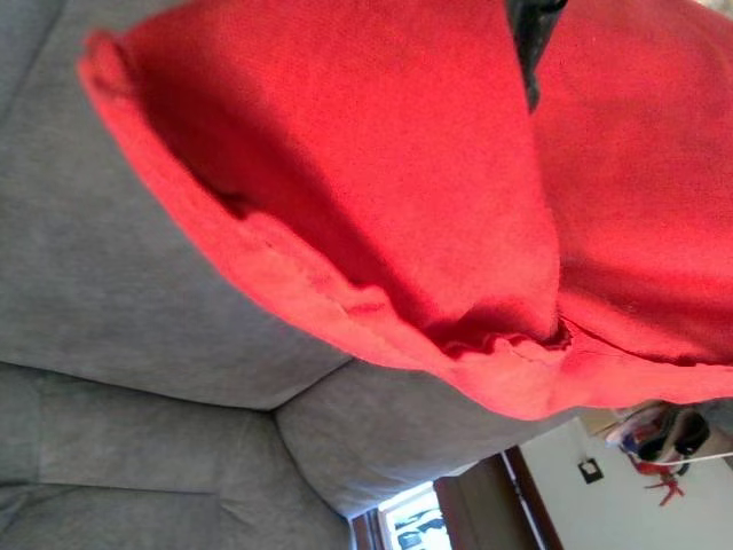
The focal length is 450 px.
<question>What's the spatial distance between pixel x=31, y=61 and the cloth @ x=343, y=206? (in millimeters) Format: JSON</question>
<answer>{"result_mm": 381}</answer>
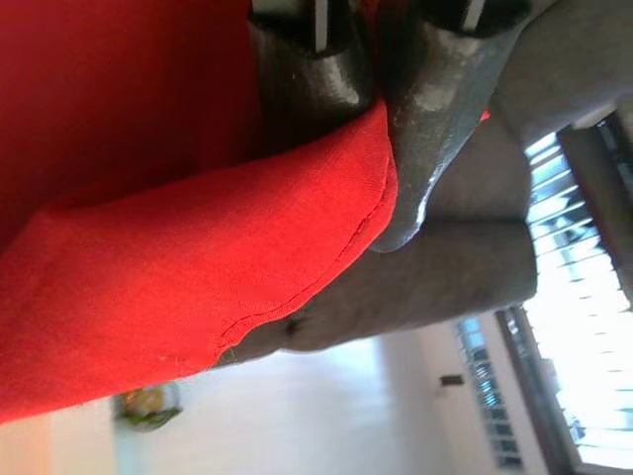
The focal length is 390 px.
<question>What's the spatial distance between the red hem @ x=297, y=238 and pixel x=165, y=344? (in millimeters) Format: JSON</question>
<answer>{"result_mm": 29}</answer>
